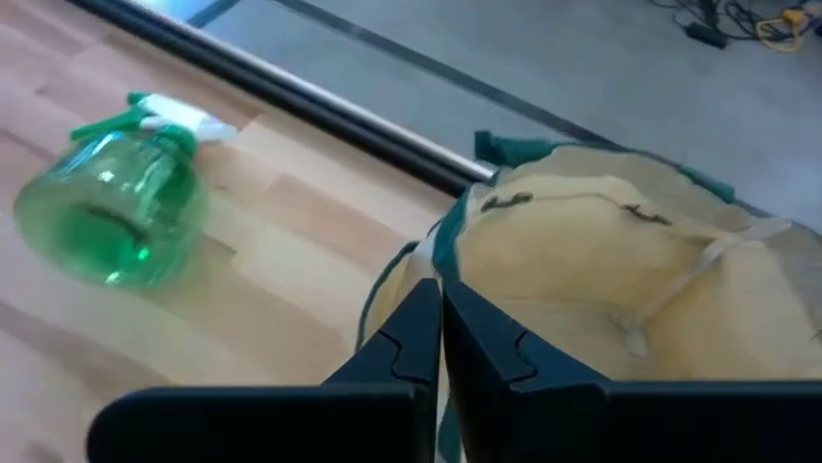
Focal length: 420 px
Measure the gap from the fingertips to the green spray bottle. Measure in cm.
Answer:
19.9 cm.
